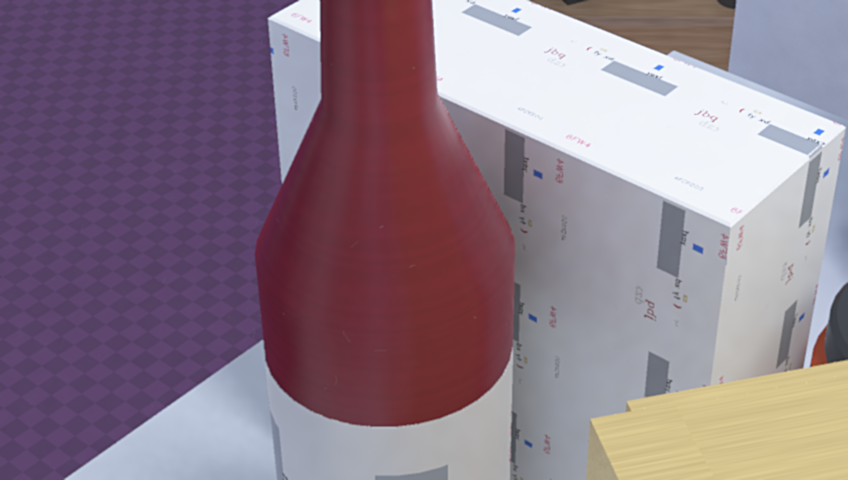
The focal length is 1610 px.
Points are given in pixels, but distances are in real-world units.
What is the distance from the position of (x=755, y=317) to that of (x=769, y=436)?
6.49 inches

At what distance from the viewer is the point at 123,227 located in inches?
91.57

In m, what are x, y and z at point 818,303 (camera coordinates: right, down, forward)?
(0.180, 0.029, 0.735)

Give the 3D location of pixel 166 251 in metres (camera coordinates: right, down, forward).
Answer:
(-0.364, 0.016, 2.280)

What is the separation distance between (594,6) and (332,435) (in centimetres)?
151.1

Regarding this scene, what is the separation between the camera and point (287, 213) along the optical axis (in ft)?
1.471

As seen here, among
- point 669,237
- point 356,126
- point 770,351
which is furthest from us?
point 770,351

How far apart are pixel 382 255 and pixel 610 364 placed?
0.330ft

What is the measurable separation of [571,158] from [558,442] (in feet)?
0.377

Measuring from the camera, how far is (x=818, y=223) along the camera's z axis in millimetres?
490

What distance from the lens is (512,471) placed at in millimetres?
563

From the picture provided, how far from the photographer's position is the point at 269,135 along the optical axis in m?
2.508

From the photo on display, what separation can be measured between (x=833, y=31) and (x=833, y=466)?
66.5cm

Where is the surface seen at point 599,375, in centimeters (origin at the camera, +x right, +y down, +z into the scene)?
(5.5, 4.2, 50.6)

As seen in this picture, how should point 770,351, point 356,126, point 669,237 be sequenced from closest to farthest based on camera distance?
point 356,126 < point 669,237 < point 770,351

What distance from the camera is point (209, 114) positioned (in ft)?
8.389

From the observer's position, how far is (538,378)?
1.729 feet

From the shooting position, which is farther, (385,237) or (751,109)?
(751,109)

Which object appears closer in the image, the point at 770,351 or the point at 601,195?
the point at 601,195

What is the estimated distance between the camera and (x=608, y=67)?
50.2 centimetres

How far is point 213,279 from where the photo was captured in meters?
2.229

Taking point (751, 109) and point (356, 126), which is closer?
point (356, 126)
